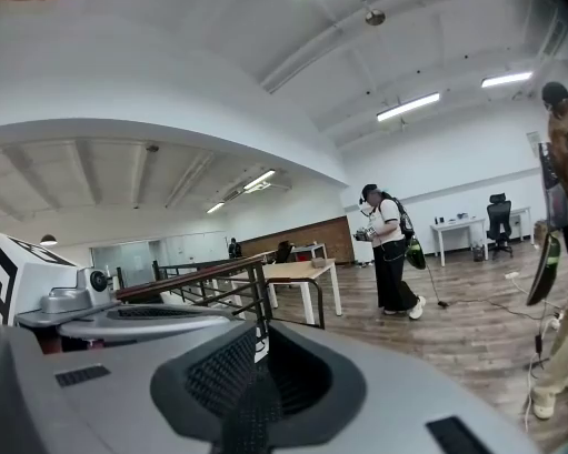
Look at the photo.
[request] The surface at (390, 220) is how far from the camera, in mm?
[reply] 1647 mm
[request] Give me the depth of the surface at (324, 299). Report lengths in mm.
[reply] 2630 mm
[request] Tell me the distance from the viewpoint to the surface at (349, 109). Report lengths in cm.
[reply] 298.0 cm
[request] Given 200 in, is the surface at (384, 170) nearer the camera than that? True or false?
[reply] true
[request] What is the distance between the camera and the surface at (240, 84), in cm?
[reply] 176.0 cm
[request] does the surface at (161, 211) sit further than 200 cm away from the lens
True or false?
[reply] true
